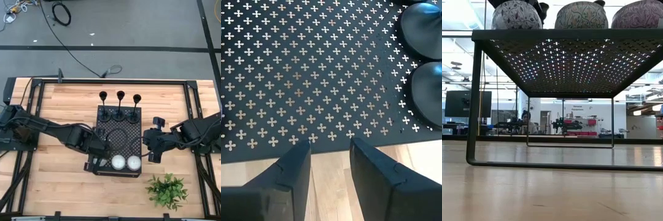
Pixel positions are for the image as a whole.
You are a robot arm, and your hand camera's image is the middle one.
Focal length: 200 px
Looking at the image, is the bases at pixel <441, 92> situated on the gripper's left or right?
right
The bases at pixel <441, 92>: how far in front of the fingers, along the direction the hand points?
about 78 mm
